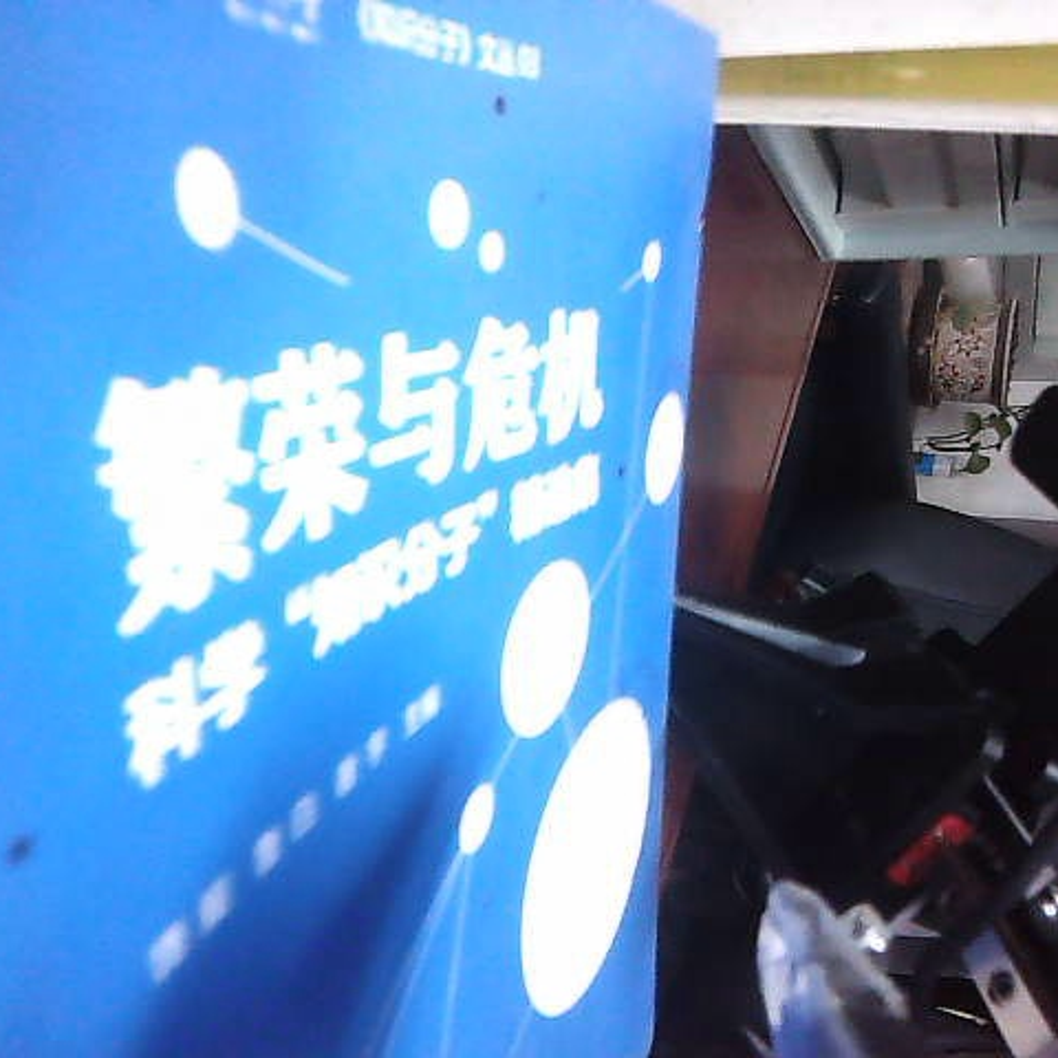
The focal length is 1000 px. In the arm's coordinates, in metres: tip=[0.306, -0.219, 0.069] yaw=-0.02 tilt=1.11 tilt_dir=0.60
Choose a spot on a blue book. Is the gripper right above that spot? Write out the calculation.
Blue book: at (228, 351)
Spot straight below the gripper: (269, 902)
Offset right in the picture ≈ -0.016 m
Offset up in the picture ≈ 0.053 m
Picture right, in the arm's axes = (cos(yaw), sin(yaw)) = (cos(-0.02), sin(-0.02)) = (1.000, -0.020)
Picture up, in the arm's axes = (-sin(yaw), cos(yaw)) = (0.020, 1.000)
Move = offset right × picture right + offset up × picture up = -0.016 × (1.000, -0.020) + 0.053 × (0.020, 1.000) = (-0.015, 0.053) m
Goal = tip + move = (0.306, -0.219) + (-0.015, 0.053) = (0.291, -0.166) m
Distance to move = √((-0.015)² + 0.053²) = 0.055 m
Lined up (within 0.02 m)? 0.055 ≥ 0.02, so no
